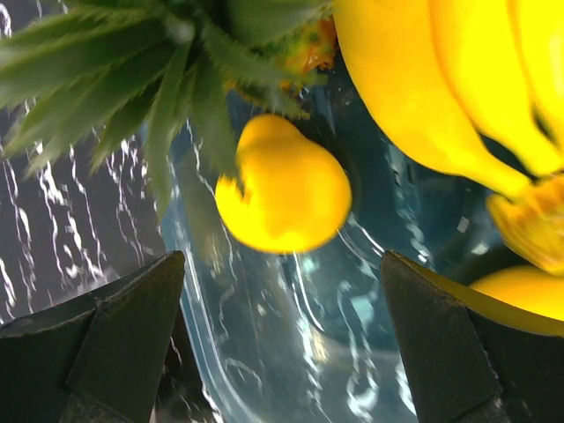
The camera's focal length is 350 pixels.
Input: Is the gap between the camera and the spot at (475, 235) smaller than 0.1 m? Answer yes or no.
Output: No
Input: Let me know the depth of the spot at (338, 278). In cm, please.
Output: 24.6 cm
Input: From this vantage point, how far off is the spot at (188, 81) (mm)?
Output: 116 mm
